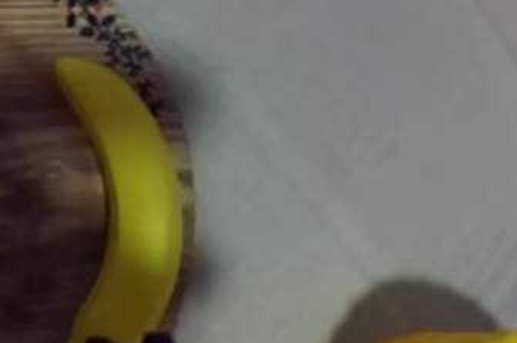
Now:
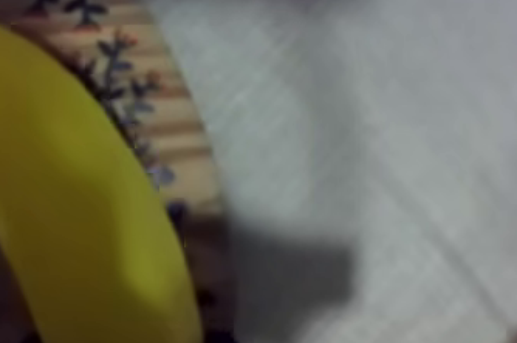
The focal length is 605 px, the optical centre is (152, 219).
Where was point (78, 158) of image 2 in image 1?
[131, 116]
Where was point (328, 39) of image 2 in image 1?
[249, 96]
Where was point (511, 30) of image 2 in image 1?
[361, 98]
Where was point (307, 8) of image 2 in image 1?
[239, 80]
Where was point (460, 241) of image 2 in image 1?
[329, 215]
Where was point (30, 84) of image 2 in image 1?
[113, 86]
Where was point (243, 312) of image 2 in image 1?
[200, 233]
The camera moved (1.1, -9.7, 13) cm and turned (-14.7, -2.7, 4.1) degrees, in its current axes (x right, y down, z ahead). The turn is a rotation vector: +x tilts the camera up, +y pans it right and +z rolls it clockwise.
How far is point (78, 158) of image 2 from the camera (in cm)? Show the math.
Match in image 1: (131, 116)
Lens distortion: small
With the camera's turn undone = (131, 116) rotated by (14.7, 2.7, -4.1) degrees = (145, -54)
Disparity in y = -54 - 158 = -212 px
Pixels from centre = -54 - 219 = -273 px
Depth = (focal length * move down - pixels from centre * move ahead) / disparity = (605 * (-9.7) - (-273) * 13) / (-212) = (-5868.5 - (-3549)) / (-212) = -2319.5 / (-212) = 10.9 cm
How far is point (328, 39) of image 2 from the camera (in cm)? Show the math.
Match in image 1: (249, 96)
Lens distortion: too large to triangulate
Estimated depth ≈ 15.1 cm
